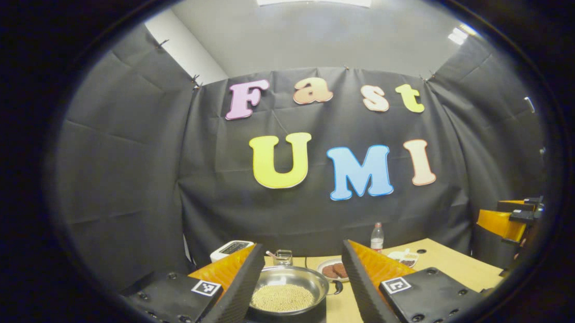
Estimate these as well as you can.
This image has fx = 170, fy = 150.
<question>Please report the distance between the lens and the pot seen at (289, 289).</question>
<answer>about 405 mm</answer>
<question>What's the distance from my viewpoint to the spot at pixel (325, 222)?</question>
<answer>about 799 mm</answer>
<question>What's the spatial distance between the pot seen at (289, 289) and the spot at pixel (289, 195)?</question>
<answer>about 529 mm</answer>
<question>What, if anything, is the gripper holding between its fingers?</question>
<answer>The gripper doesn't appear to be holding anything, as its fingers are spread open.</answer>
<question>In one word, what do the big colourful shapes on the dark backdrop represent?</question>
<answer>Letters</answer>
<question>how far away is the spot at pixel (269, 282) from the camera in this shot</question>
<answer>about 442 mm</answer>
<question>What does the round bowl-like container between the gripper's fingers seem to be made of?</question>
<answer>It seems to be made of shiny metal.</answer>
